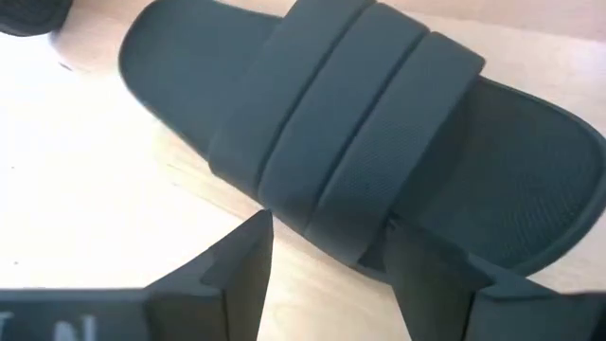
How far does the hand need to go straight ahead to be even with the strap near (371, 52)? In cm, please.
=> 1.8 centimeters.
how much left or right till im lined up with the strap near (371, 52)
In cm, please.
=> 1.3 centimeters to the right.
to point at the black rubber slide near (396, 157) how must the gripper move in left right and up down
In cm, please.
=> 1.9 centimeters to the right, 2.5 centimeters up.
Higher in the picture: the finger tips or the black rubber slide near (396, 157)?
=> The black rubber slide near (396, 157).
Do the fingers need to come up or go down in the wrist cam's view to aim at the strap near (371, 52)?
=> Up.
